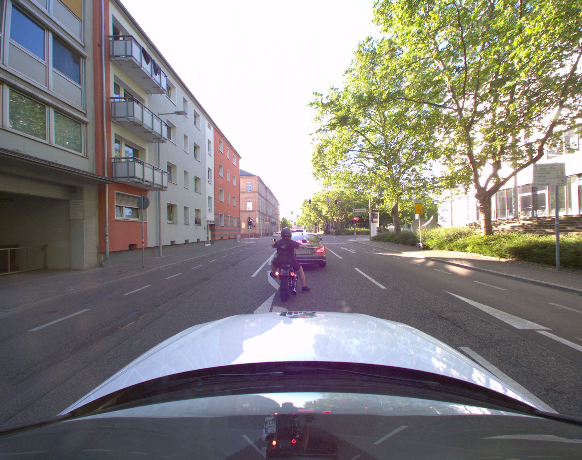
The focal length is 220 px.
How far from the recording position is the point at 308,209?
253 ft

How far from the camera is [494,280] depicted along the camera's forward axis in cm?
653

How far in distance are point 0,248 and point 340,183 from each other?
85.2 ft

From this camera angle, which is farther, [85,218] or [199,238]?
[199,238]

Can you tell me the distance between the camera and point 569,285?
18.1 feet

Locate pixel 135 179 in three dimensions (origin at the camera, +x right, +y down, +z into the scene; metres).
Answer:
(-7.34, -2.22, 10.03)

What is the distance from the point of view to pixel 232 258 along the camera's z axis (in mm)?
12533

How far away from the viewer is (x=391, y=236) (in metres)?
20.7

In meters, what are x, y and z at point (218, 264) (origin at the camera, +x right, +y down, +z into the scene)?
(-3.68, 1.69, 10.53)

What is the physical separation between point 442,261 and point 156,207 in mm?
15830

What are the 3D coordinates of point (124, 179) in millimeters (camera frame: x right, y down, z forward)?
(-7805, -2218, 9987)

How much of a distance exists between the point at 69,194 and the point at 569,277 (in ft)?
57.3

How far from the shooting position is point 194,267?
994cm

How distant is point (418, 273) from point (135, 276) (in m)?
10.3

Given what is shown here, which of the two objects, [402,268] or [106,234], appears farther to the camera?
[106,234]

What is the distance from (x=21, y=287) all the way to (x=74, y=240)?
3.07 m

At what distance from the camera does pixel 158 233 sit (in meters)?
13.2

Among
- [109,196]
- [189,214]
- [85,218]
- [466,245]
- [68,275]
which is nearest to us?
[68,275]

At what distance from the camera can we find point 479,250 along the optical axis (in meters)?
10.6

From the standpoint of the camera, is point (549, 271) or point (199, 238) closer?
point (549, 271)

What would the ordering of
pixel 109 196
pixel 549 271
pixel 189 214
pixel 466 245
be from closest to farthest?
pixel 549 271 → pixel 109 196 → pixel 466 245 → pixel 189 214

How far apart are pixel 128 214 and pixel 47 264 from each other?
359 cm

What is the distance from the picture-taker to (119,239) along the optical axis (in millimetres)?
10380
